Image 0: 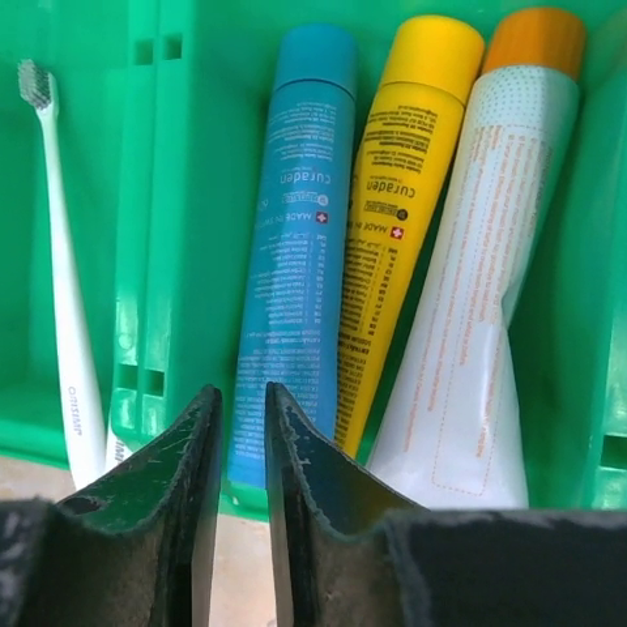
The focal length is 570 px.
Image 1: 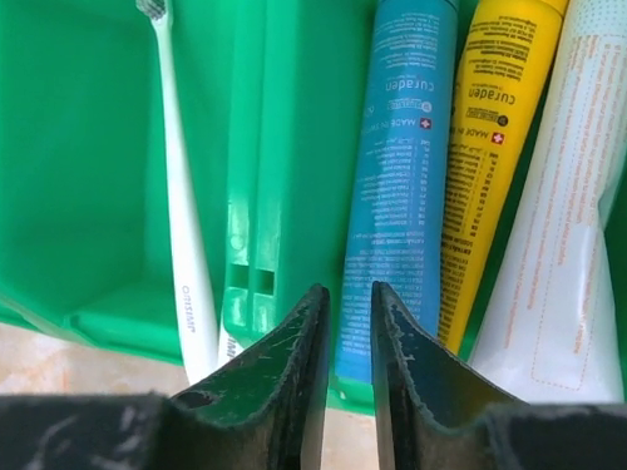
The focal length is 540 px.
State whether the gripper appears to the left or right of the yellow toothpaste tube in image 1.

left

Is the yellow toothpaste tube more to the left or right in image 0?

right

